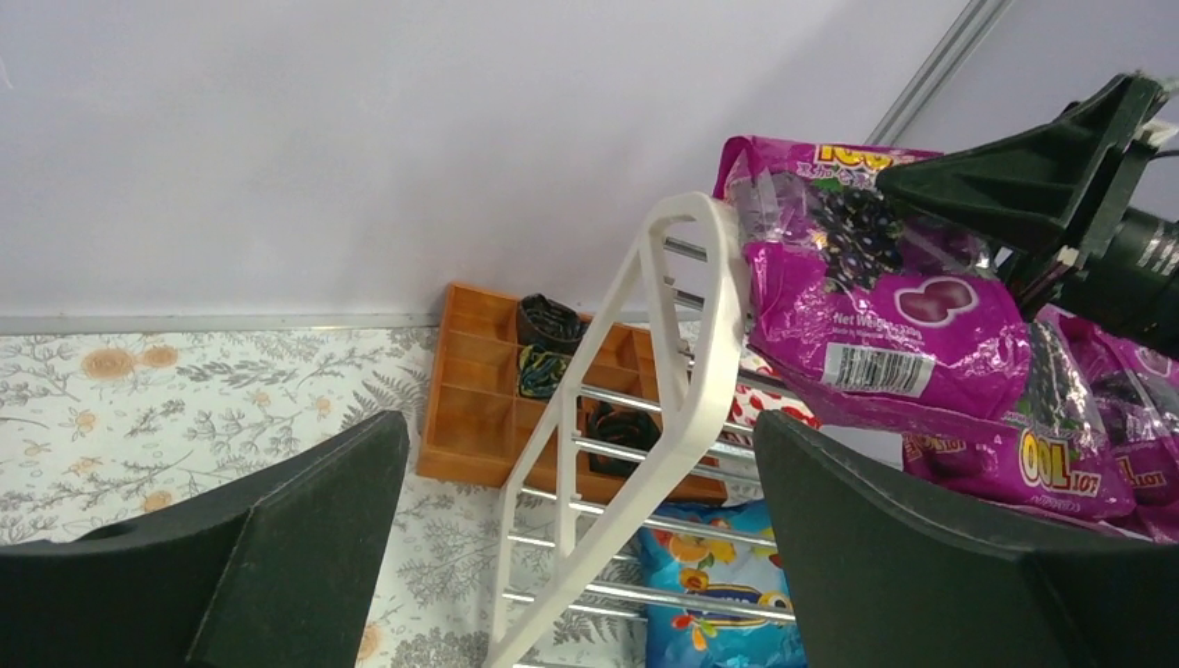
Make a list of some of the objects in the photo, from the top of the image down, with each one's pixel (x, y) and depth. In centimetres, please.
- wooden compartment box: [478, 425], 66.4 cm
- white metal rack: [686, 446], 27.9 cm
- blue snack bag: [677, 638], 53.5 cm

